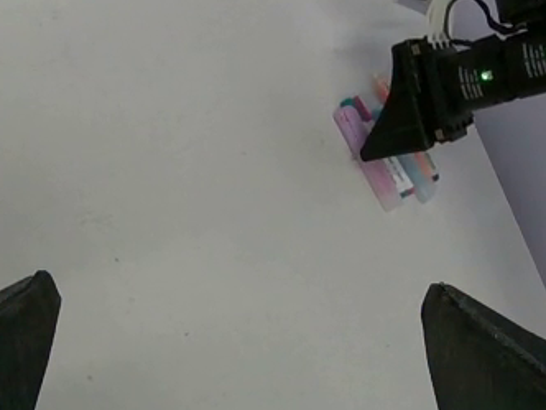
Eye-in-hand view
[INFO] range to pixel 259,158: 596 mm
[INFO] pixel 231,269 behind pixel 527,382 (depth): 444 mm
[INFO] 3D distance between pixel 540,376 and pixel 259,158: 512 mm
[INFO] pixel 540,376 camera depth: 90 mm
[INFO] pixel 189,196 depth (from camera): 535 mm
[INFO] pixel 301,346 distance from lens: 555 mm
